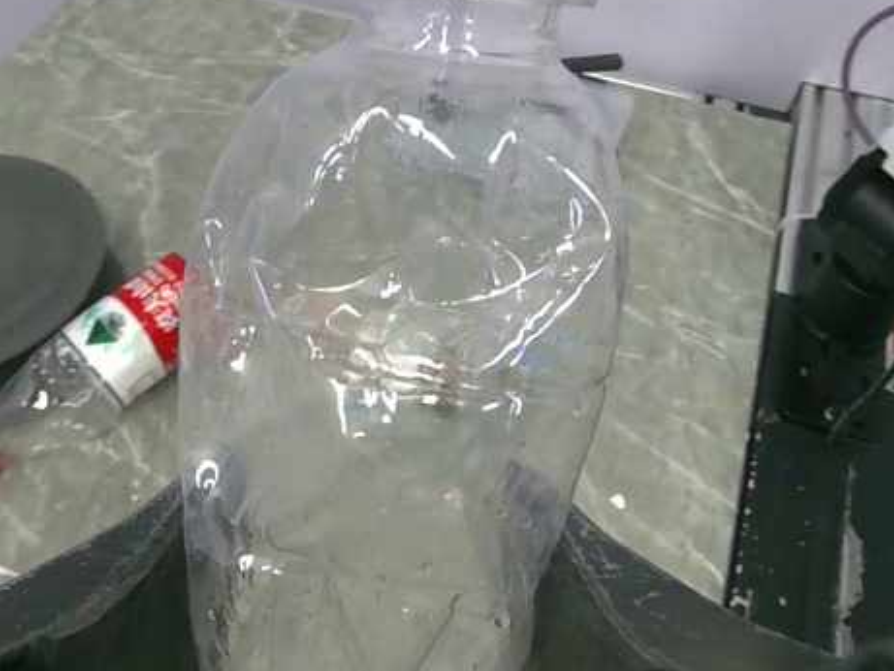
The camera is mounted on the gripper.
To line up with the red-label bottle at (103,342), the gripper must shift left.
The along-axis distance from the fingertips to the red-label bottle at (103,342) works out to 26.8 centimeters.
